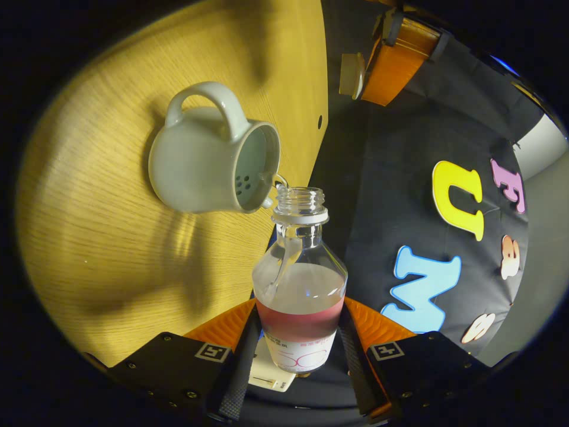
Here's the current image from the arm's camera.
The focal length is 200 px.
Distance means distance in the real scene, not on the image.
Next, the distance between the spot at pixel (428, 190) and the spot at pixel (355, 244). 13.9 inches
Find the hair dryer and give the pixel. I can't spot any hair dryer.
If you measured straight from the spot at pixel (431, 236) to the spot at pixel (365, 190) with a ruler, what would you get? 11.0 inches
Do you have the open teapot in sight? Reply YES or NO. YES
